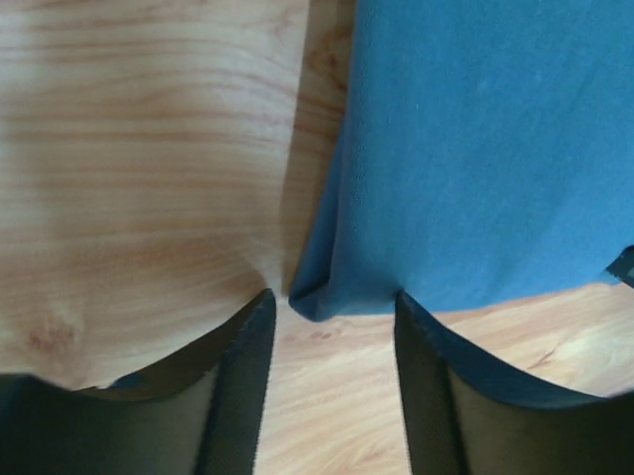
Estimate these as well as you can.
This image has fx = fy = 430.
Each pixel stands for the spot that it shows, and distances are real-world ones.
need distance the spot at (30, 61) to the spot at (126, 134)
around 2.3 cm

How far does the camera sit from the spot at (599, 95)?
around 15.7 cm

is the spot at (129, 257) further away than 20 cm from cam
Reply YES or NO.
NO

Please compute the straight-line distance between the spot at (260, 249) and the spot at (599, 95).
around 13.9 cm

How far from the camera would you say the spot at (30, 61) is?
around 9.5 cm

Quick one: the spot at (260, 249) or the spot at (126, 134), which is farther out from the camera?
the spot at (260, 249)

ok so the spot at (196, 457) and the spot at (363, 163), which one is further away from the camera in this shot
the spot at (363, 163)

